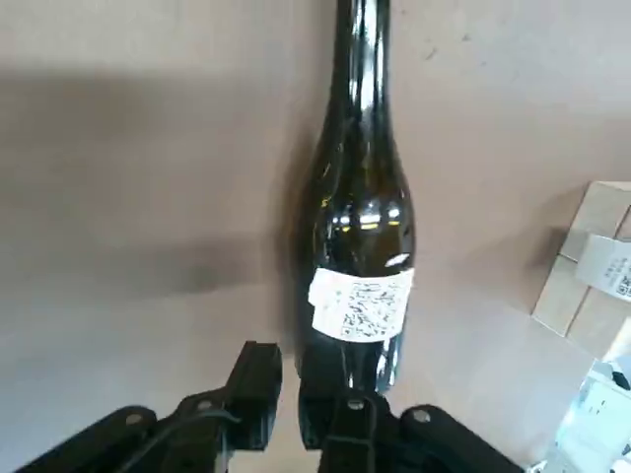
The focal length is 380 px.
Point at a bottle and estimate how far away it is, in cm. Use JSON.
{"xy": [356, 240], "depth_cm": 22.8}
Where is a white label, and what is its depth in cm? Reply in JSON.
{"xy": [358, 309], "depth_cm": 23.9}
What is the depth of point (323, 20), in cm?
23.5
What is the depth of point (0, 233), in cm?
20.4
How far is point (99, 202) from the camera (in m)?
0.220
